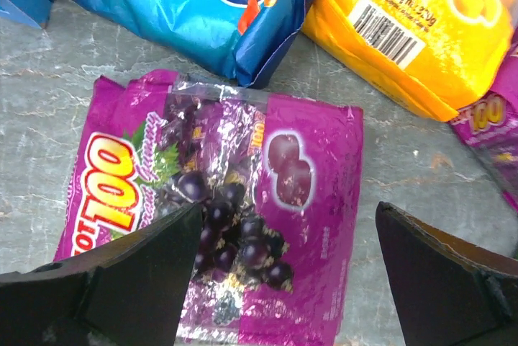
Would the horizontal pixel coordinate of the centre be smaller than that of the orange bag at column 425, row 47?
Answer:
yes
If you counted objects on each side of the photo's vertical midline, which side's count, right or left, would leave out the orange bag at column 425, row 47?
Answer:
left
